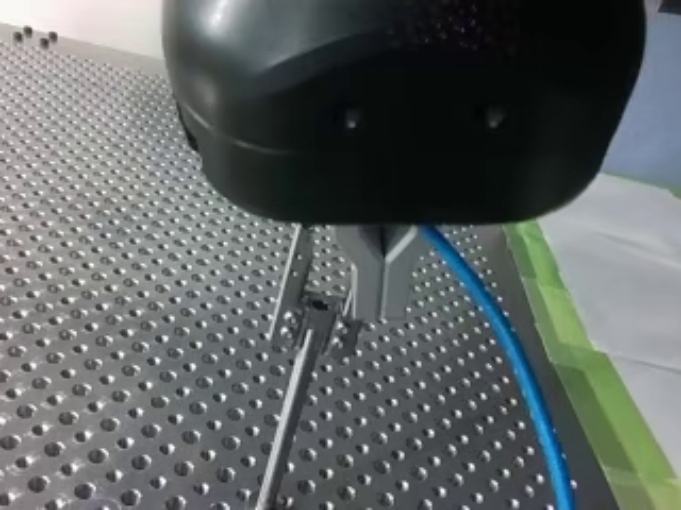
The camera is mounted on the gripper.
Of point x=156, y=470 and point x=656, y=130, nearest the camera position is point x=156, y=470.
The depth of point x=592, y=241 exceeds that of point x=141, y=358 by 30.9 centimetres.
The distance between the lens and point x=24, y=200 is 47.0 centimetres.
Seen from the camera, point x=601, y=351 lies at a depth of 48.5 centimetres.
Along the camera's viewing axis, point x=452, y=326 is 46.6 centimetres out.
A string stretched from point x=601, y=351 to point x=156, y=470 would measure 33.7 centimetres.
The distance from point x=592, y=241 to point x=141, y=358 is 48.8 centimetres.
